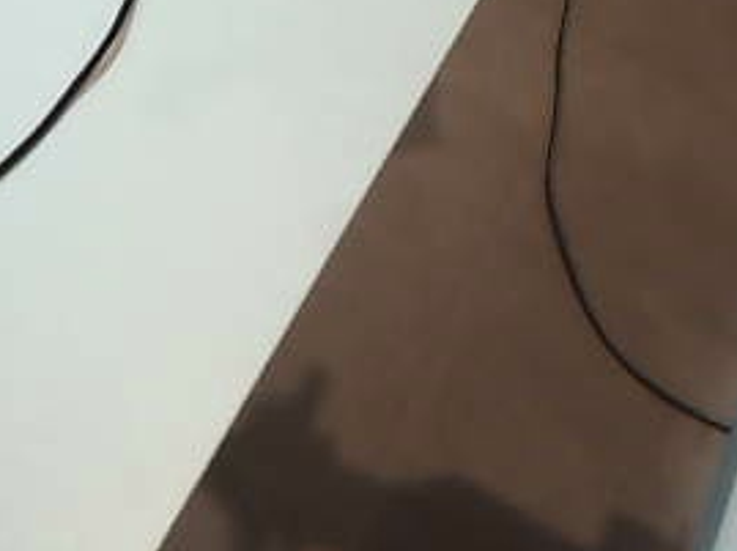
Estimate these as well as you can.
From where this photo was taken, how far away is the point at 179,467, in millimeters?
415 mm
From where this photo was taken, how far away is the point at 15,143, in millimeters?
447 mm
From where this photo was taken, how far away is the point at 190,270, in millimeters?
445 mm
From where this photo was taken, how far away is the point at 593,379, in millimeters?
1320 mm
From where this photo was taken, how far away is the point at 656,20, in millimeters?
1547 mm
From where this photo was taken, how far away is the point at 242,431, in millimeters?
1192 mm
